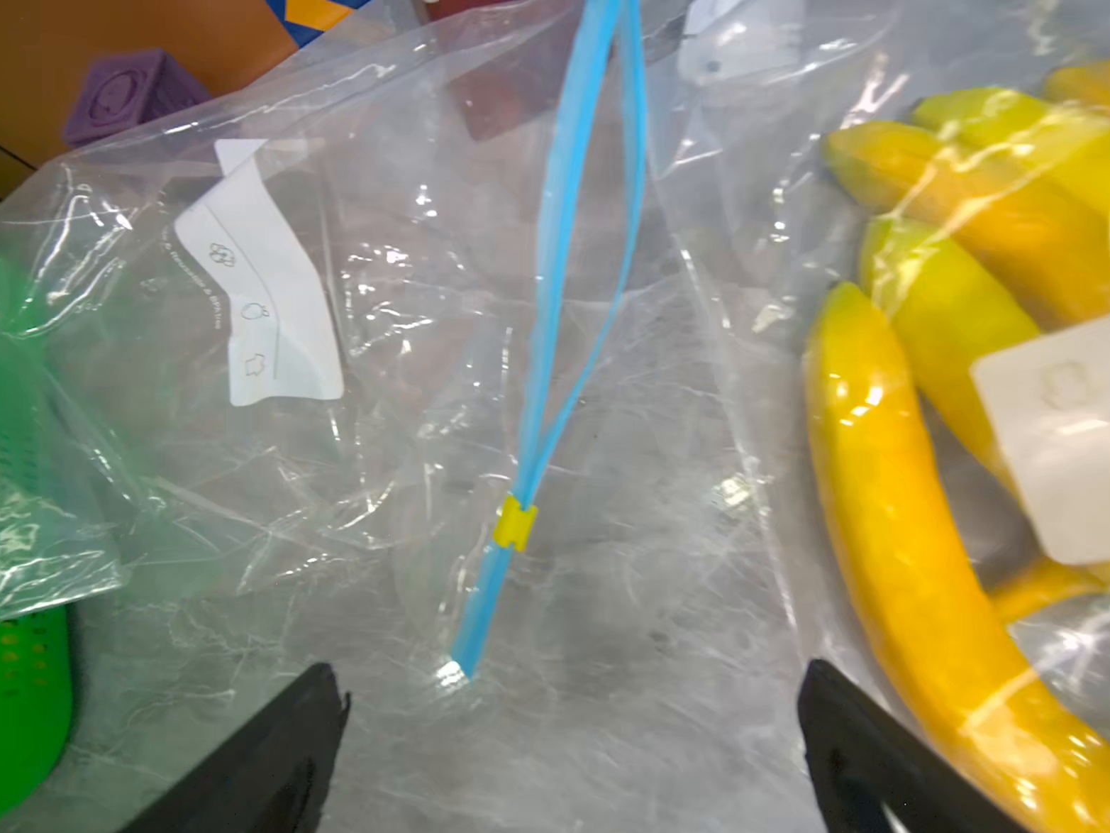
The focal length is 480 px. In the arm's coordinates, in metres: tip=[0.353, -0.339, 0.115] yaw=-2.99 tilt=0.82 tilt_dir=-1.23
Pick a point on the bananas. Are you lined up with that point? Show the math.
Bananas: at (892, 517)
Spot straight below the gripper: (623, 641)
Offset right in the picture ≈ 0.090 m
Offset up in the picture ≈ 0.038 m
Picture right, in the arm's axes = (cos(yaw), sin(yaw)) = (cos(-2.99), sin(-2.99)) = (-0.989, -0.151)
Picture up, in the arm's axes = (-sin(yaw), cos(yaw)) = (0.151, -0.989)
Move = offset right * picture right + offset up * picture up = 0.090 * (-0.989, -0.151) + 0.038 * (0.151, -0.989) = (-0.083, -0.051) m
New position = tip + move = (0.353, -0.339) + (-0.083, -0.051) = (0.270, -0.390) m
Distance to move = sqrt((-0.083)^2 + (-0.051)^2) = 0.097 m
Lined up (within 0.02 m)? 0.097 >= 0.02, so no
